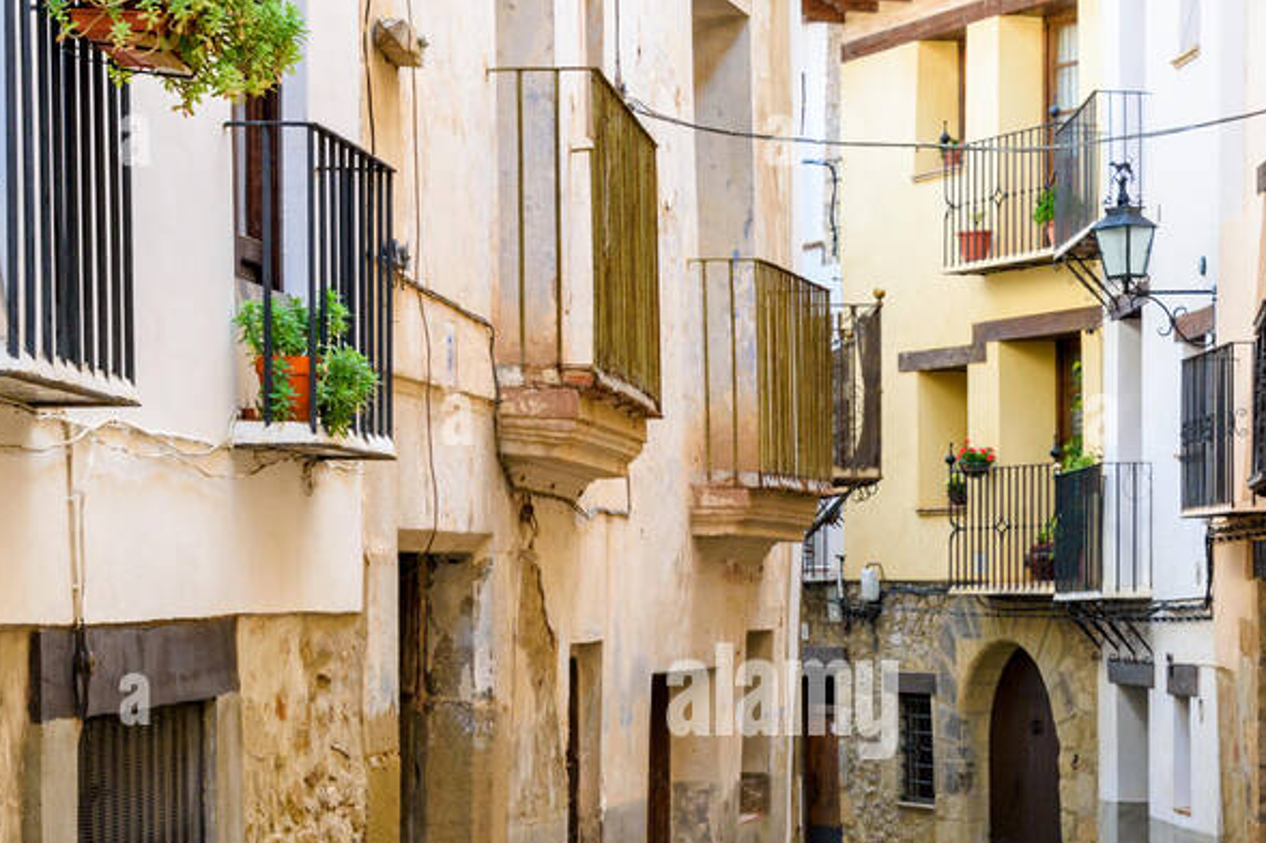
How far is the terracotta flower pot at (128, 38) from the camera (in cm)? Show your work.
Edges: (65, 10), (190, 75)
Real size ≈ 29.7 cm
Size in pixels = √((190 − 65)² + (75 − 10)²) = 141 px
Focal length ≈ 3010 px
Distance = focal length × real size ÷ size in pixels = 3010 × 29.7 ÷ 141 = 634.0 cm
